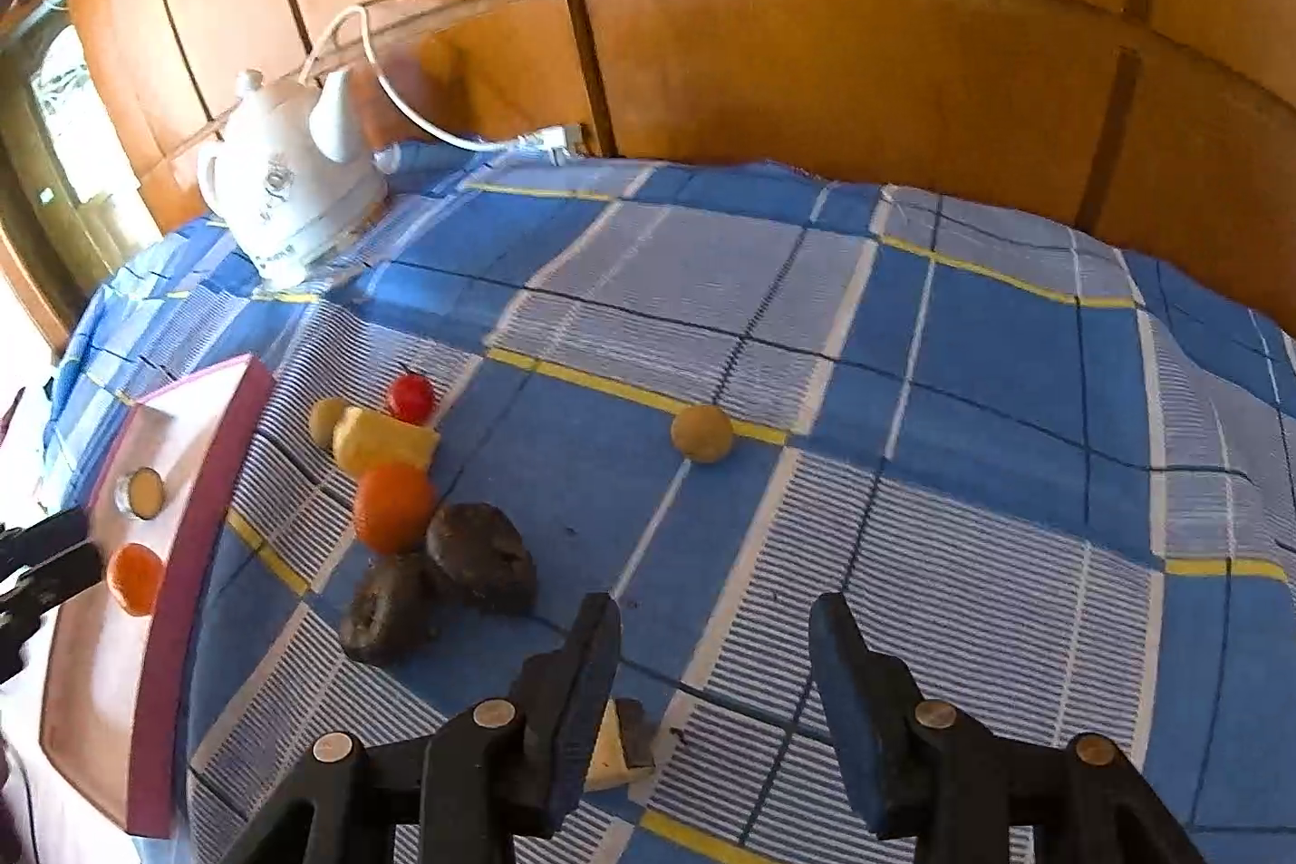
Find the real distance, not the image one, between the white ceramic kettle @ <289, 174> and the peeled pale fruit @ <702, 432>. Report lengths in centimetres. 40.0
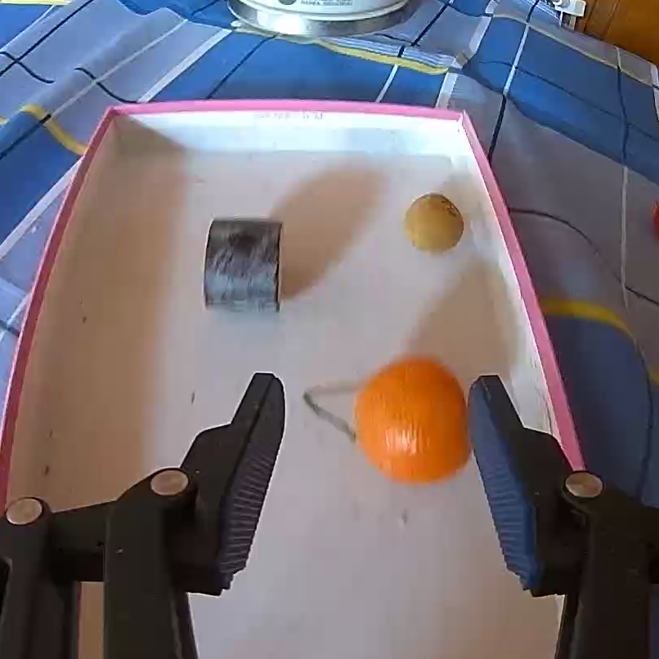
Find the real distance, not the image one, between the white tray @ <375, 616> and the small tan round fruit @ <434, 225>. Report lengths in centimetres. 15.5
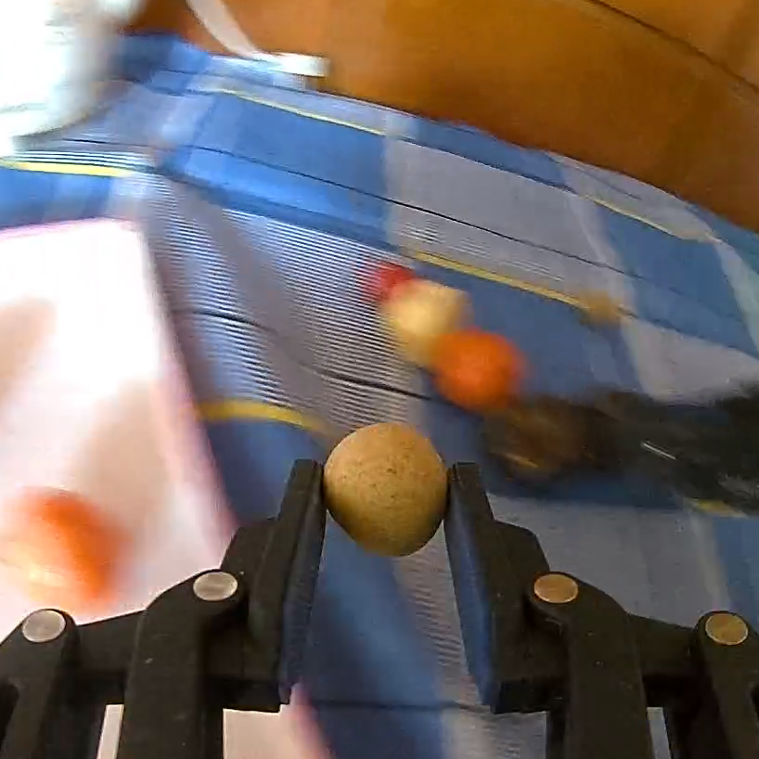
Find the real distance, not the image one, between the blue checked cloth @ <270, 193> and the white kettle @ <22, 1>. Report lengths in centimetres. 21.0
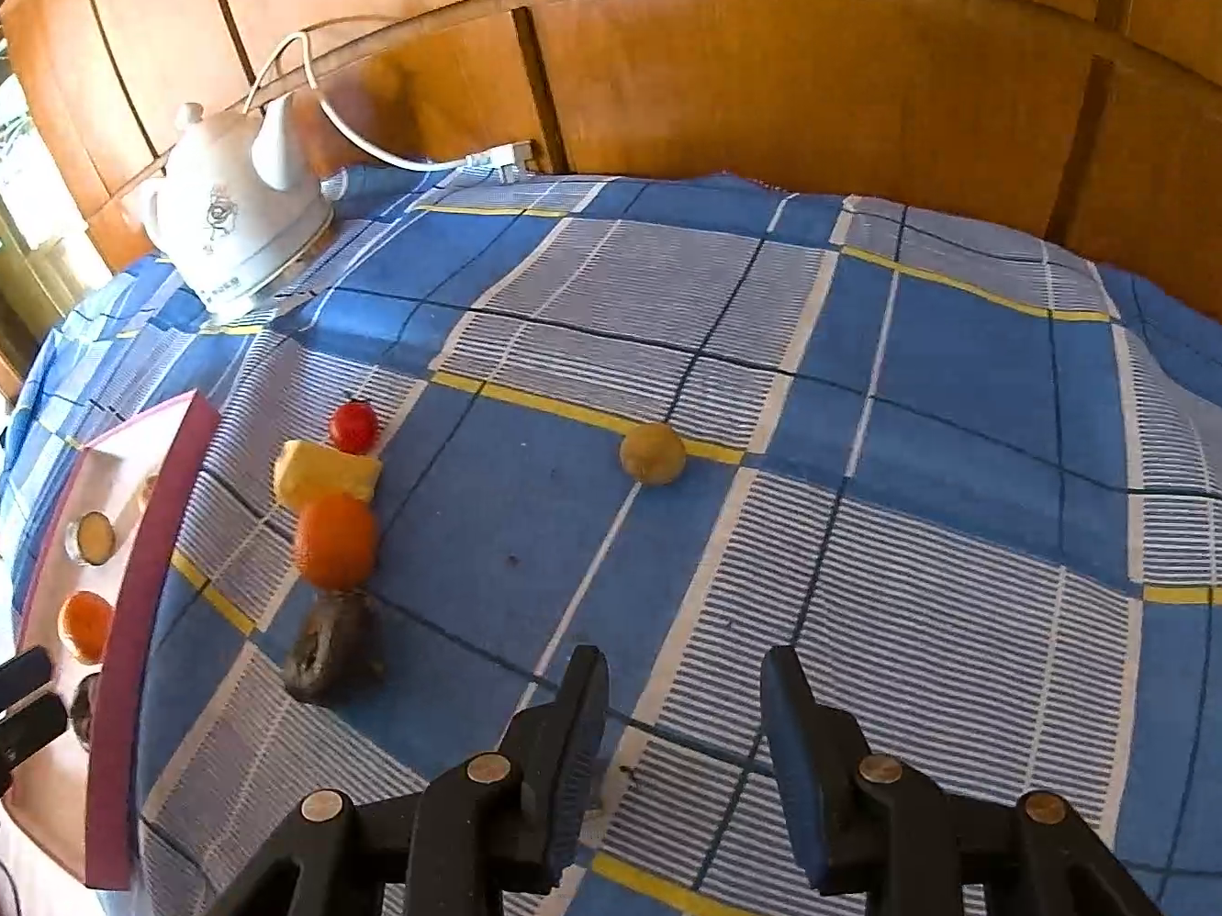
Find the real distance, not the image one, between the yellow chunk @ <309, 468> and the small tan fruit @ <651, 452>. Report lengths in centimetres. 14.4
